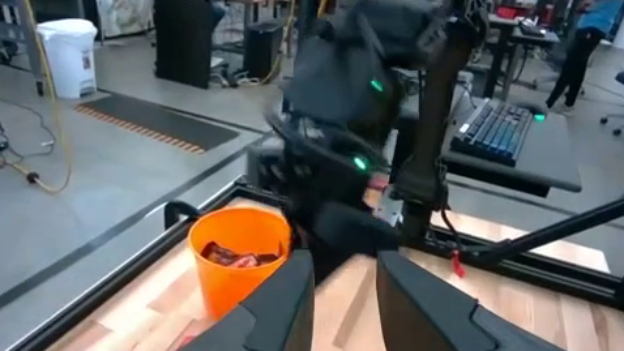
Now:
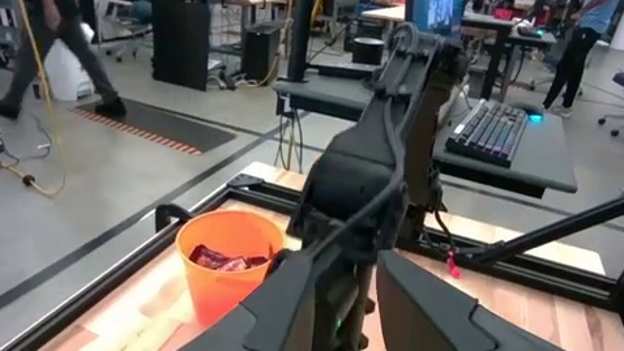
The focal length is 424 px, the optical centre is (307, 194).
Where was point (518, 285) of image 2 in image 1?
[525, 283]
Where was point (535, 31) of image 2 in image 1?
[538, 30]
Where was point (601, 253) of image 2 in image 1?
[605, 252]
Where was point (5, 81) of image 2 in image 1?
[9, 78]
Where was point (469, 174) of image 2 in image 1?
[474, 173]
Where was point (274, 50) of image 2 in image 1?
[277, 48]
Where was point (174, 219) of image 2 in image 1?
[183, 217]
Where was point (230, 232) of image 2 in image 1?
[240, 230]
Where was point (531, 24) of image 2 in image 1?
[534, 22]
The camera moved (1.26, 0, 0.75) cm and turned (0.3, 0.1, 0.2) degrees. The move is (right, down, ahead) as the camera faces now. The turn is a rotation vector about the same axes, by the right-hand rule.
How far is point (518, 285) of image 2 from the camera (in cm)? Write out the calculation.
In image 1: (525, 283)
Lens distortion: small
Corrected for the turn = (525, 283) rotated by (-0.3, -0.1, -0.2) degrees = (525, 284)
Shift in x = 525 − 518 = 7 px, too small to triangulate
Depth by eye ≈ 71.4 cm
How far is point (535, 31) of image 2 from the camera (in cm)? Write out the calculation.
In image 1: (538, 30)
Lens distortion: small
Corrected for the turn = (538, 30) rotated by (-0.3, -0.1, -0.2) degrees = (536, 32)
Shift in x = 536 − 535 = 1 px, too small to triangulate
Depth by eye ≈ 344.3 cm
